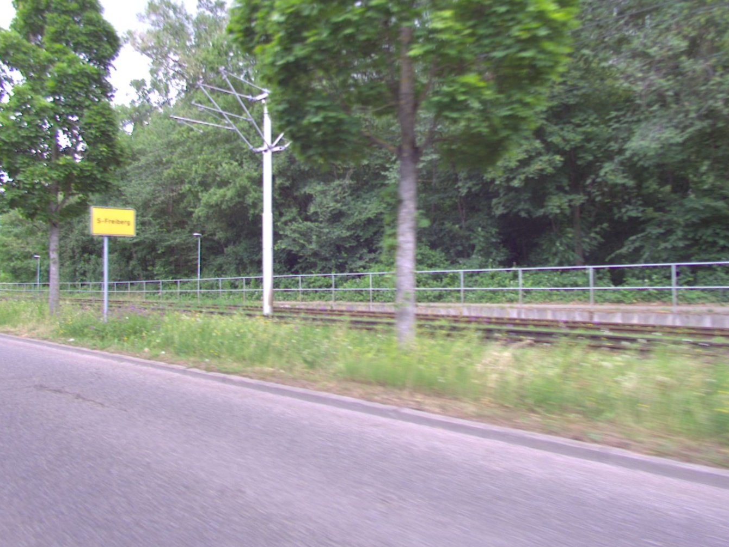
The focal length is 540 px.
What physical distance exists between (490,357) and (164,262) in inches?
1604

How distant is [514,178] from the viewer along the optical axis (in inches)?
729

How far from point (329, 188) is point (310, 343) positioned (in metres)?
18.2

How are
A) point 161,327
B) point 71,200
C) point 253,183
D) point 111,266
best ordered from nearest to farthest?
1. point 161,327
2. point 71,200
3. point 253,183
4. point 111,266

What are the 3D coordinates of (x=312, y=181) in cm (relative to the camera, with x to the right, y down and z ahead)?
(-277, -474, 2875)

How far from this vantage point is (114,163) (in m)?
16.7

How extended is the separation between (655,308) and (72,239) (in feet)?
154

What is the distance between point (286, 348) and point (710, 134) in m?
12.6

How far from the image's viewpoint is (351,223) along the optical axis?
27255 millimetres

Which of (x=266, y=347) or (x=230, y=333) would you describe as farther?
(x=230, y=333)

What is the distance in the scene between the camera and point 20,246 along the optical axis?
59828 mm

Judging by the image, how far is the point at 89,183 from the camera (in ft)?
51.4

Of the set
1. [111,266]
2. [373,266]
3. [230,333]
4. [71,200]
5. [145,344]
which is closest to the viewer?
[230,333]

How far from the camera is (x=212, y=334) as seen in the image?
9612 millimetres

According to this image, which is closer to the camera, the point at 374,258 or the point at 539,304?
the point at 539,304

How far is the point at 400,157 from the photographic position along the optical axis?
24.5 feet

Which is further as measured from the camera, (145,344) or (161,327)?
(161,327)

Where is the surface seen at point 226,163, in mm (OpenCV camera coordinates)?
(-7262, -5627, 28535)

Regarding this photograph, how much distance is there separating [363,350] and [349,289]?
17.3 meters

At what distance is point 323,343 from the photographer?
800 cm

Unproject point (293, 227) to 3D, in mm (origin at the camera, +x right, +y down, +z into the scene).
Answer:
(-3788, -2380, 28747)

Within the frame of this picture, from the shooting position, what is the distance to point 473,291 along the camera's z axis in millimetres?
21648

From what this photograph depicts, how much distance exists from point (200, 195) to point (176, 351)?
21.5 m
